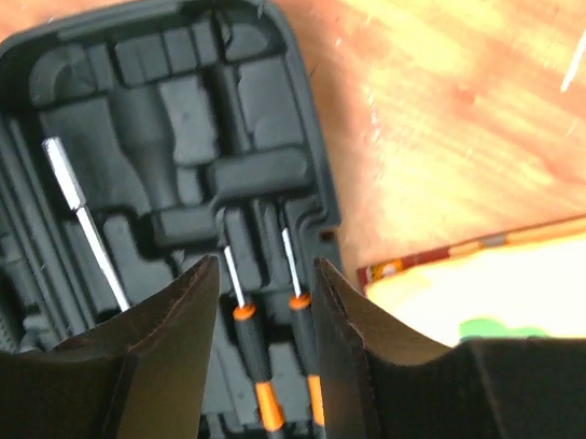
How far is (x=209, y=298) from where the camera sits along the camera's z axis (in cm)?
12.8

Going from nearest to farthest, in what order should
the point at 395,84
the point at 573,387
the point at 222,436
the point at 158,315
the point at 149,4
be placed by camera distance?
the point at 573,387
the point at 158,315
the point at 149,4
the point at 395,84
the point at 222,436

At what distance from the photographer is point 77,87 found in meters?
0.202

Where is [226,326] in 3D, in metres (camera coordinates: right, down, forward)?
(-0.035, 0.056, 0.221)

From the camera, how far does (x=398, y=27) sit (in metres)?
0.187

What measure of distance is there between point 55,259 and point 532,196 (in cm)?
24.1

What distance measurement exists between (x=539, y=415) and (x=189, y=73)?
18.4 centimetres

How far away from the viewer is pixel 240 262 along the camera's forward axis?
0.205 metres

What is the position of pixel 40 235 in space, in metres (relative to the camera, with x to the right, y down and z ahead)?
(-0.127, 0.008, 0.206)

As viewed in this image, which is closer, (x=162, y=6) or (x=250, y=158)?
(x=162, y=6)

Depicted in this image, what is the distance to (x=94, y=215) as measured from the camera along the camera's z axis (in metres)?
0.207

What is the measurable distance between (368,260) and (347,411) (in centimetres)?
15.7

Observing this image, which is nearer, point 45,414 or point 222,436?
point 45,414

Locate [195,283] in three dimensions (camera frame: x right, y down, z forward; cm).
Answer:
(-2.7, 1.8, 11.4)

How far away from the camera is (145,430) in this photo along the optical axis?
7.1 centimetres

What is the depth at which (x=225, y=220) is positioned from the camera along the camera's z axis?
201 mm

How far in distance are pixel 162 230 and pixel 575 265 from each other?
207mm

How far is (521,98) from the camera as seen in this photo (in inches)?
7.58

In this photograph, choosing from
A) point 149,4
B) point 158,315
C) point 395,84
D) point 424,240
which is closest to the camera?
point 158,315

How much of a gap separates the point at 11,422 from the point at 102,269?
0.183 meters

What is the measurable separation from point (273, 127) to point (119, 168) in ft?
0.265

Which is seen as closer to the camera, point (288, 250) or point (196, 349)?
point (196, 349)

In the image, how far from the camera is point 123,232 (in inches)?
8.13
